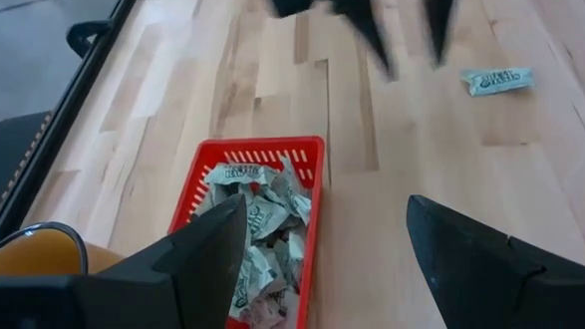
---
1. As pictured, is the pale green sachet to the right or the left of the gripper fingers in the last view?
right
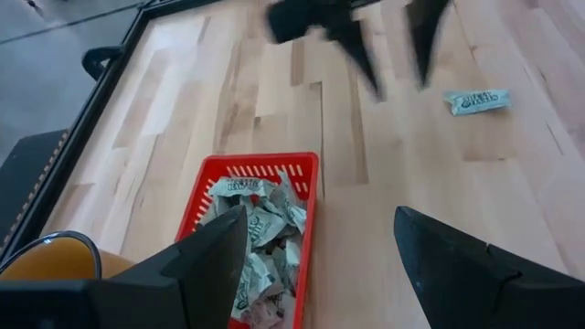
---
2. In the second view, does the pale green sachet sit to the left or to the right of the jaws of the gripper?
right
